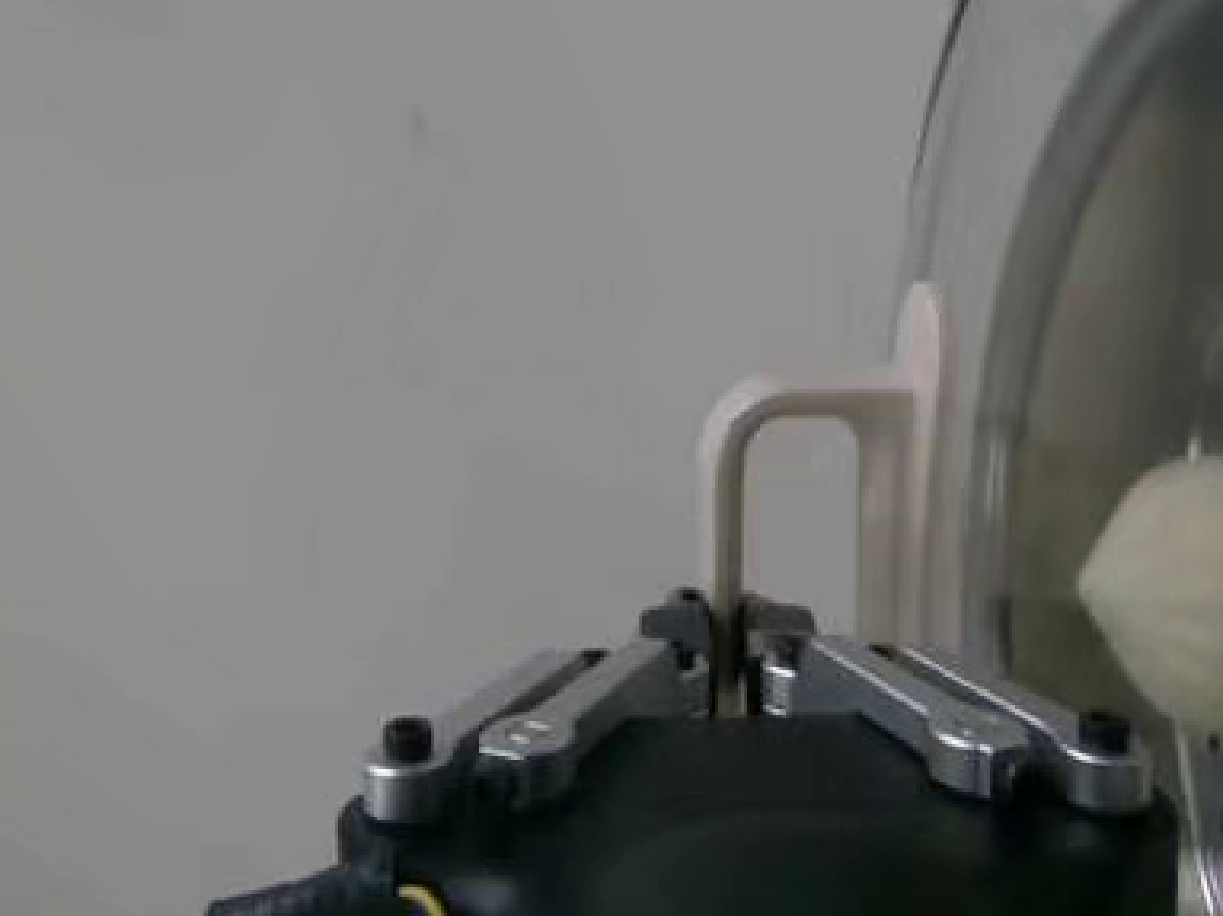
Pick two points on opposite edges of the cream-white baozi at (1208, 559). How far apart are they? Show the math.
True size ≈ 7.2 cm
Endpoints: (1208, 458), (1208, 729)
Apparent size = 729 − 458 = 271 px
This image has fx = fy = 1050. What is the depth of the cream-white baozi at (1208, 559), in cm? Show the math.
Distance = focal length × true size / apparent size = 1050 × 7.2 / 271 = 27.9 cm
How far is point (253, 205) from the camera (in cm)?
52.0
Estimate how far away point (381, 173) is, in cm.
51.9
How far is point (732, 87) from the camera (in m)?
0.518
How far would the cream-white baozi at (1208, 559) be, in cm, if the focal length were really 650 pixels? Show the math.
Distance = focal length × true size / apparent size = 650 × 7.2 / 271 = 17.3 cm
